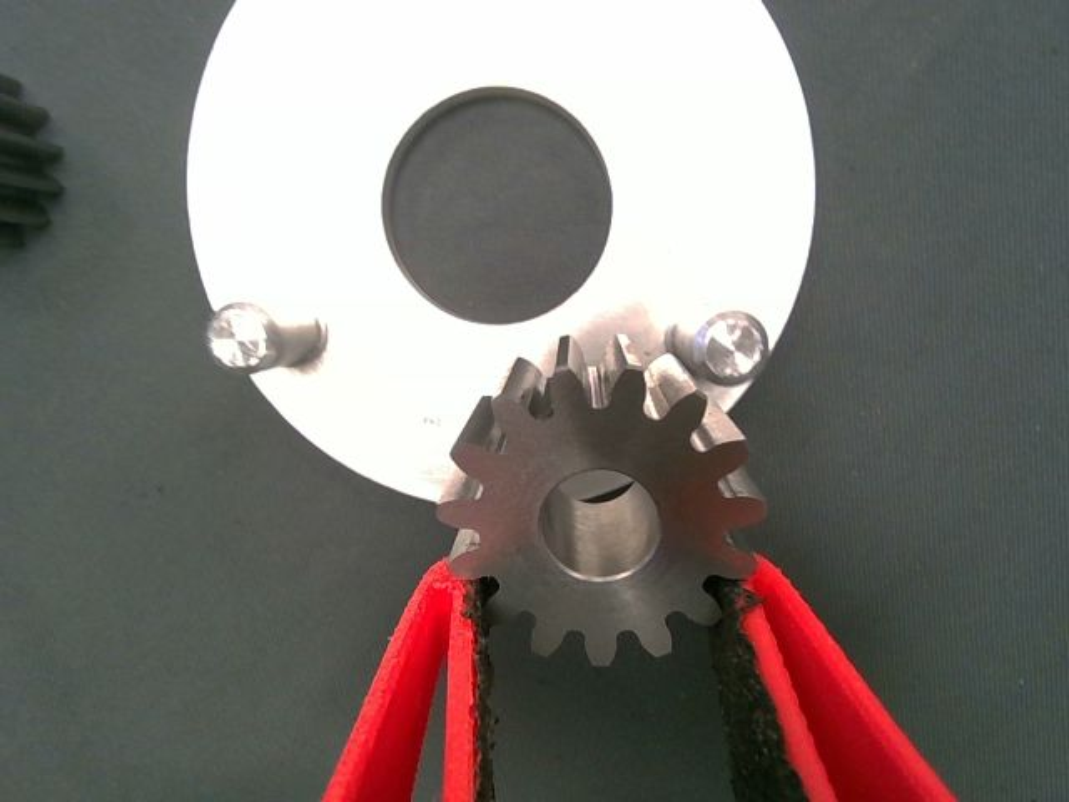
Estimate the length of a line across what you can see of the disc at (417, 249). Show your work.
Real size ≈ 13.5 cm
Endpoints: (194, 249), (807, 249)
Apparent size = 807 - 194 = 613 px
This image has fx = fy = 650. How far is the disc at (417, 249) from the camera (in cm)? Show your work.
Depth = focal length × real size / apparent size = 650 × 13.5 / 613 = 14.3 cm
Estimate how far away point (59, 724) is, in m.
0.171
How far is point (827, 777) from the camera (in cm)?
6.6
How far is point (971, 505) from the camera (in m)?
0.154
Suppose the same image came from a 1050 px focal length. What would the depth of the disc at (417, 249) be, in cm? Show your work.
Depth = focal length × real size / apparent size = 1050 × 13.5 / 613 = 23.1 cm
